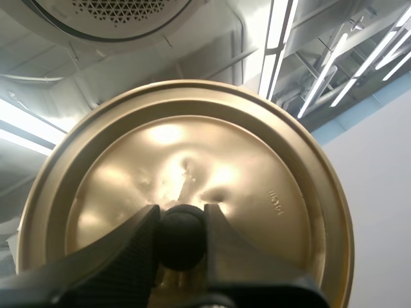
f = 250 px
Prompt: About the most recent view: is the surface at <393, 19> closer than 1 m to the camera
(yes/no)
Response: no

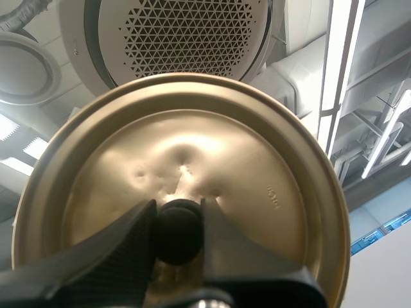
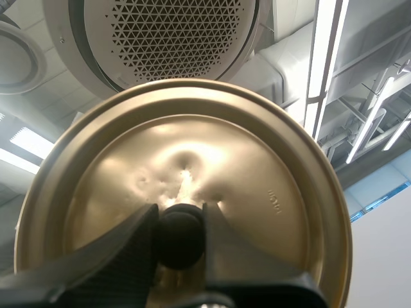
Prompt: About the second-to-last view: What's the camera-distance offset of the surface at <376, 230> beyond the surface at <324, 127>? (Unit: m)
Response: 2.38

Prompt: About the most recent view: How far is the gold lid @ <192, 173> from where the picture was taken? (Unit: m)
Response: 0.15

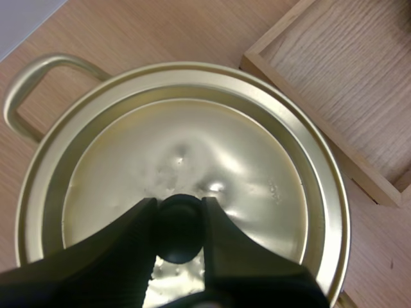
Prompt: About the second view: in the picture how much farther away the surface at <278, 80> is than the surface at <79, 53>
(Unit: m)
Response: 1.03

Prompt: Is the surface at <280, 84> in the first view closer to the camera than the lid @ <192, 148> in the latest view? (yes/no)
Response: no

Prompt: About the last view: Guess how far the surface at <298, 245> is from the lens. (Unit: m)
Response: 0.14

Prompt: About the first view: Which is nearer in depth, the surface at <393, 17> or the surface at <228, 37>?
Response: surface at <228, 37>

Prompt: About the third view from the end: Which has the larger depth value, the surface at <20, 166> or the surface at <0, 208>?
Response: surface at <0, 208>

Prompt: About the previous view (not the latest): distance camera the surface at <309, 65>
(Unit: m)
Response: 1.70

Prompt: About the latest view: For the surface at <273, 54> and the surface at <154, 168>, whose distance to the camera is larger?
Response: surface at <273, 54>

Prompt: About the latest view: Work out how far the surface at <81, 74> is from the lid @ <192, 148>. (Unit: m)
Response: 0.13

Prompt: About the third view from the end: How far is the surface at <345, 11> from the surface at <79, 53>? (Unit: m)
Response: 1.32

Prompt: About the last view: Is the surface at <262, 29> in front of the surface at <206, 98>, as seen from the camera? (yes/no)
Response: no

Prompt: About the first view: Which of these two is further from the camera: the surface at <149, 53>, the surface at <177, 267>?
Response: surface at <149, 53>

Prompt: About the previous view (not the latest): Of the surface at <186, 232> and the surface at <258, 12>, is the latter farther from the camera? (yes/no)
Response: yes

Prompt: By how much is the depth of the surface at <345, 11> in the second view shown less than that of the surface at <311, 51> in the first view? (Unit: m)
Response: 2.30

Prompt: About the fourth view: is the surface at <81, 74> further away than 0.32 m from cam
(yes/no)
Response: no

